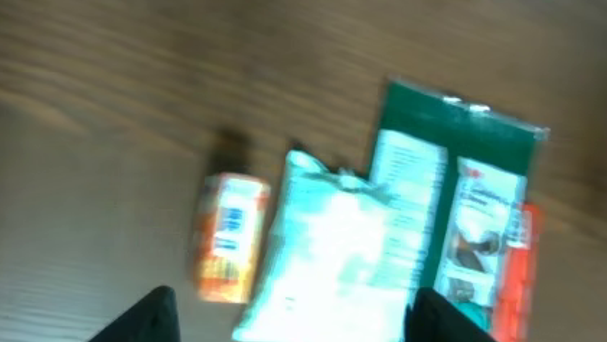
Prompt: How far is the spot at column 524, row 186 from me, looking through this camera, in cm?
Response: About 41.6 cm.

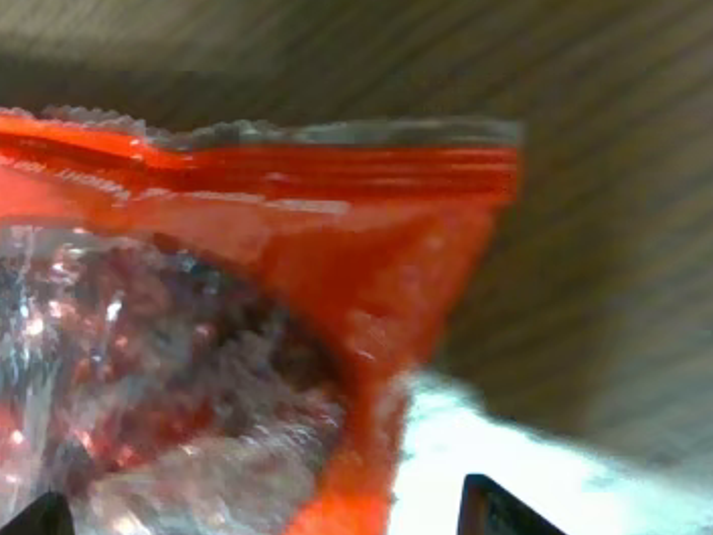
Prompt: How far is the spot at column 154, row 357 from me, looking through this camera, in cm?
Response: About 10.6 cm.

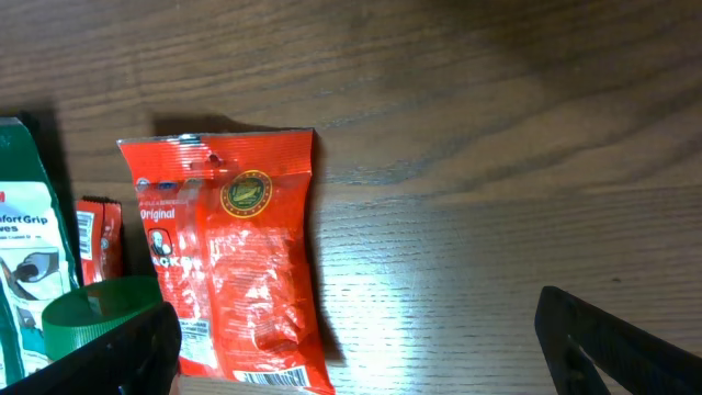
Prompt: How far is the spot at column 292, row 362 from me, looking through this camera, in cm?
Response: About 20.1 cm.

